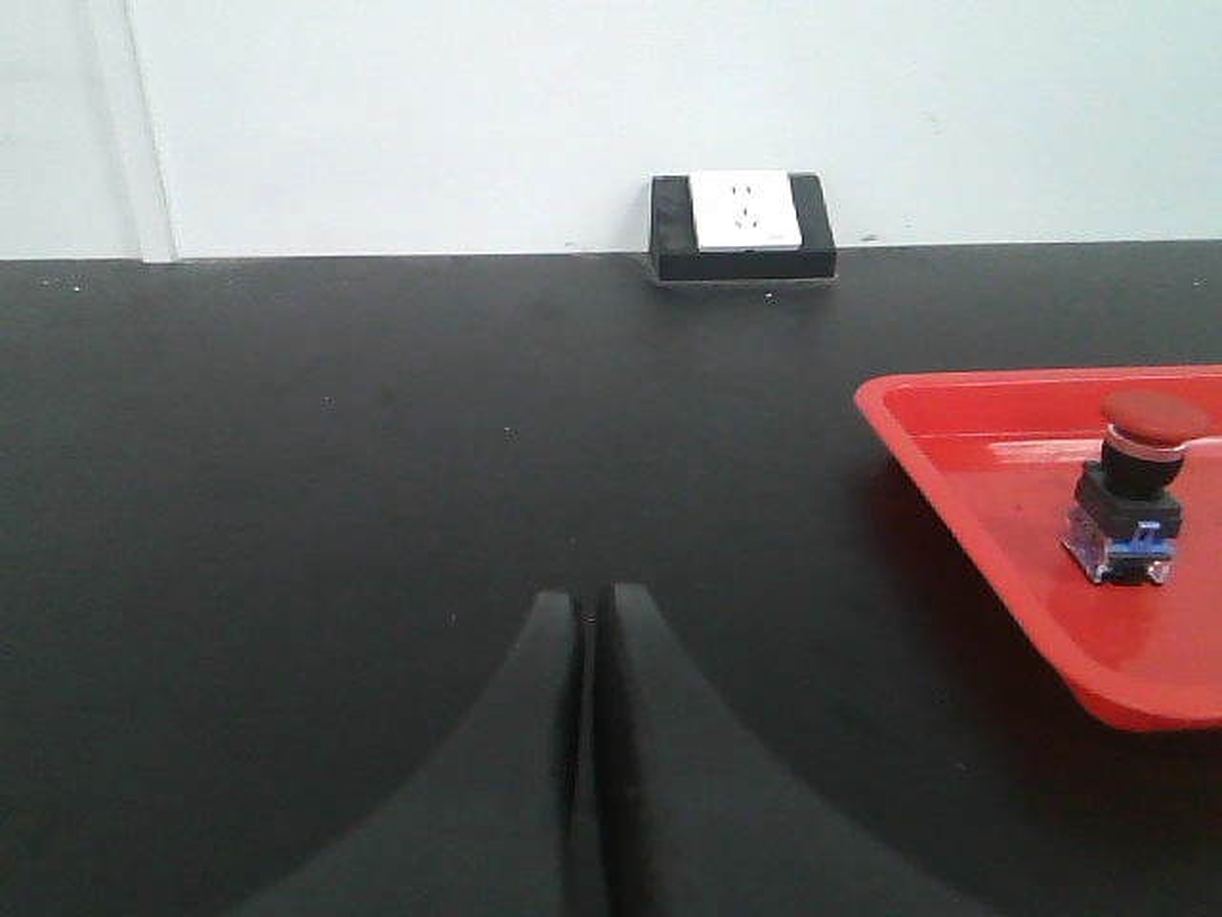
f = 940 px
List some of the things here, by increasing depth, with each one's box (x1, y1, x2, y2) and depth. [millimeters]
red emergency stop button: [1102, 388, 1211, 447], 374 mm
red plastic tray: [855, 365, 1222, 732], 501 mm
black white power outlet: [649, 170, 836, 285], 781 mm

